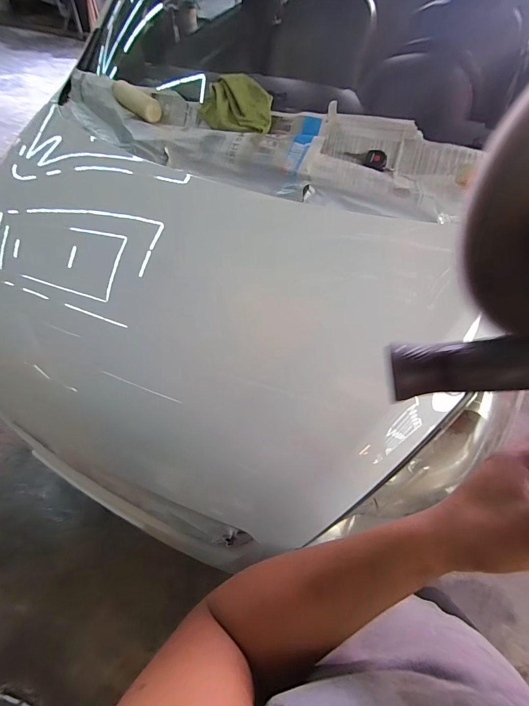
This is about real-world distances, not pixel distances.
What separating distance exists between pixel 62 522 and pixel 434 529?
4.918 ft

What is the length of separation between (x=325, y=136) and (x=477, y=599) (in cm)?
151.6

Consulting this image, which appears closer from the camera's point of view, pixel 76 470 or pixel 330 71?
pixel 76 470

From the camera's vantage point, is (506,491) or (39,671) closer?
(506,491)

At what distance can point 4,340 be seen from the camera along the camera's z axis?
102.6cm

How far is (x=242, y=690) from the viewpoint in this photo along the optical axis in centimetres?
23.1

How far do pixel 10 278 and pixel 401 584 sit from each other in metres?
1.628

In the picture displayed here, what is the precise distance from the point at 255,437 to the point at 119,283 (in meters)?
1.558

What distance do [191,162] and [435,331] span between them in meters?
0.679

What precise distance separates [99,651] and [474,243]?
166.8cm

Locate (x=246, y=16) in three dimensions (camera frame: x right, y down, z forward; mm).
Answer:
(-101, -1850, 1795)

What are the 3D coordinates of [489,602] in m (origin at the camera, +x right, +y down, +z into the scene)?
(0.797, 0.886, 1.157)

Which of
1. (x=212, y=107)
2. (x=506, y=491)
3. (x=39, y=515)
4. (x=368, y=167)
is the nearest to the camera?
(x=506, y=491)

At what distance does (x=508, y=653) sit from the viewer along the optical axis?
3.584ft

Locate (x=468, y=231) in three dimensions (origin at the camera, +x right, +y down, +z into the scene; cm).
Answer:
(13.9, -8.3, 22.3)

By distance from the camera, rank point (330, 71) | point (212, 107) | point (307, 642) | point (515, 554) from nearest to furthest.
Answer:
point (515, 554) < point (307, 642) < point (212, 107) < point (330, 71)

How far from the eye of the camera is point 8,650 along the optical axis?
1134 millimetres

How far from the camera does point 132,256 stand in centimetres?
210.9

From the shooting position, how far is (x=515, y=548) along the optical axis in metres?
0.220

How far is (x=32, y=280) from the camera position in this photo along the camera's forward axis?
140.8cm

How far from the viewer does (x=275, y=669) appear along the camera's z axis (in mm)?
272

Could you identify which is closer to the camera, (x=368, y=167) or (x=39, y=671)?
(x=368, y=167)

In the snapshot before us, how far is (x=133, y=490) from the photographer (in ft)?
2.200
